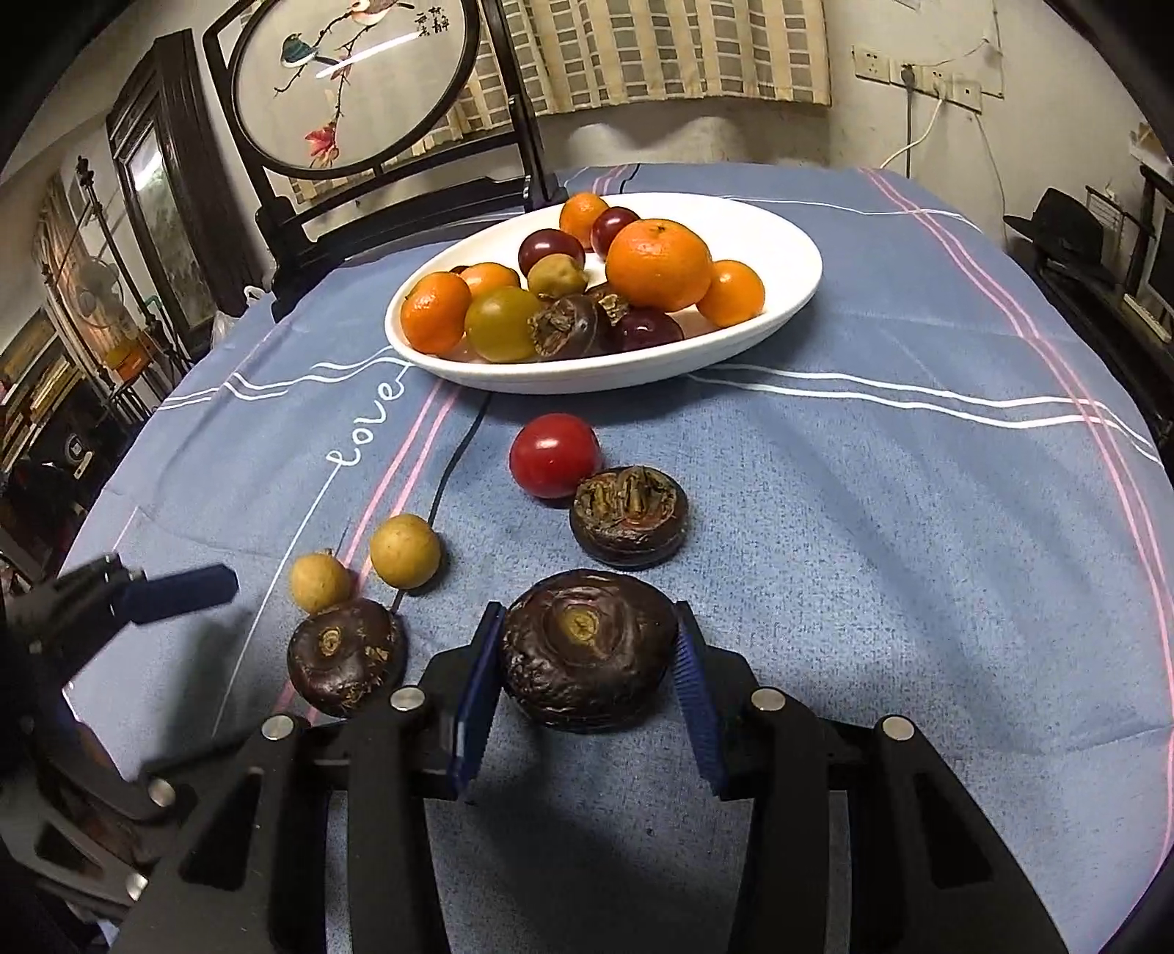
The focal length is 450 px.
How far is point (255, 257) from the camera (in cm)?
113.5
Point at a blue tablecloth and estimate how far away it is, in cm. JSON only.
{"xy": [918, 514], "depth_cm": 12.7}
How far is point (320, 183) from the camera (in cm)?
87.7
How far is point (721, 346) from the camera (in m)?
0.158
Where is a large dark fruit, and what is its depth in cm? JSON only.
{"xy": [588, 661], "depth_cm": 9.9}
